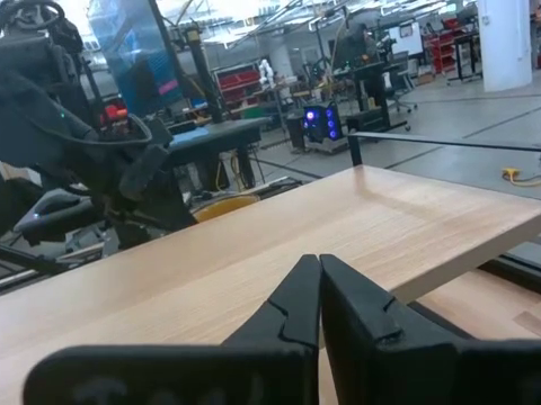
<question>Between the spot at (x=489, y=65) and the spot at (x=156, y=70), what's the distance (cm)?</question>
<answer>440.2 cm.</answer>
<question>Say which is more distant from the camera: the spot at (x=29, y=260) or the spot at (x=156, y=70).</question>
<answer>The spot at (x=156, y=70).</answer>
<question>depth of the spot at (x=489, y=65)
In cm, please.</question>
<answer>415.7 cm.</answer>
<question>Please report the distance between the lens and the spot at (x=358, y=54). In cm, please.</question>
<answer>421.2 cm.</answer>
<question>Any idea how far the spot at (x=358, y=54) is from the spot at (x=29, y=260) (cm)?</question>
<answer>423.4 cm.</answer>
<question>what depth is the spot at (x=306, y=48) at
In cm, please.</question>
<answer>421.6 cm.</answer>
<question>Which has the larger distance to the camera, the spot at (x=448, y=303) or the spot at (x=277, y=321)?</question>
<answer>The spot at (x=448, y=303).</answer>
